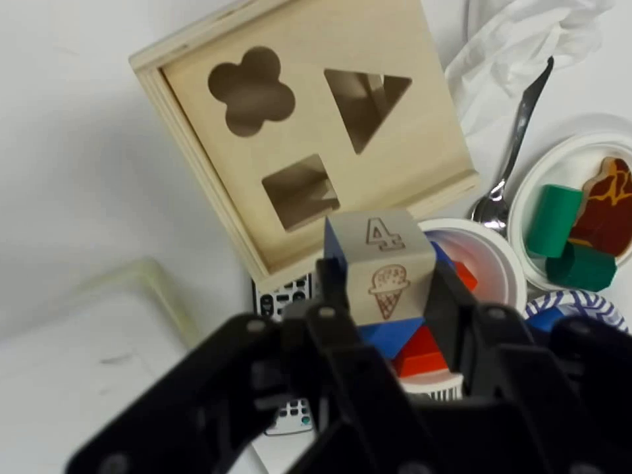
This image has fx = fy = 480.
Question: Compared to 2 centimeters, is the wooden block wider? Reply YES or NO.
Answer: YES

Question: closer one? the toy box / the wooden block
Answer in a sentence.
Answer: Pretty sure it's the wooden block.

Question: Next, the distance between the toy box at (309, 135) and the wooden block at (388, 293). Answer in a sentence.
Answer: That's roughly 13.2 centimeters.

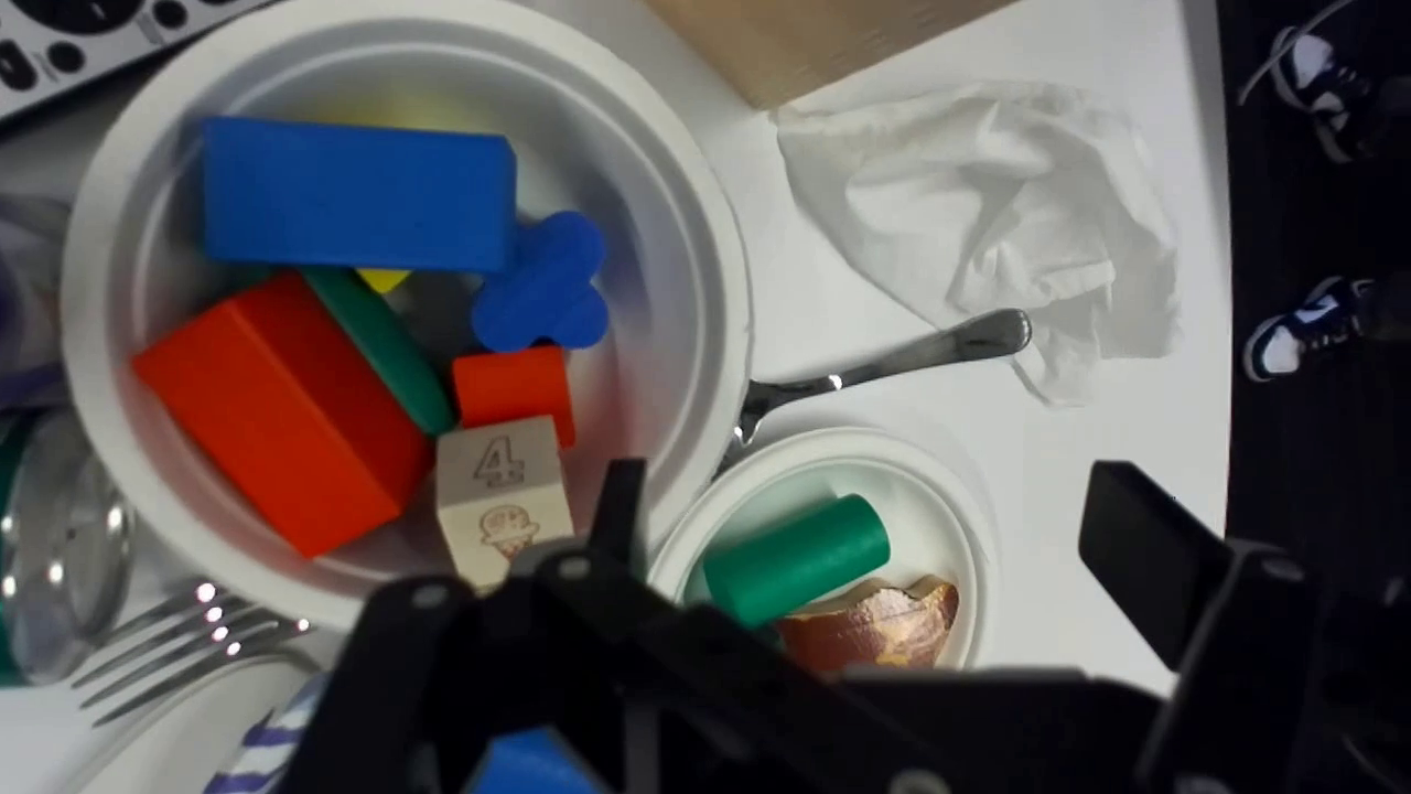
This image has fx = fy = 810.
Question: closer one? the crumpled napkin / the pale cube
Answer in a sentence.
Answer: Pretty sure it's the pale cube.

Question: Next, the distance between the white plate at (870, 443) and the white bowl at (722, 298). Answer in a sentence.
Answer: That's roughly 10.3 centimeters.

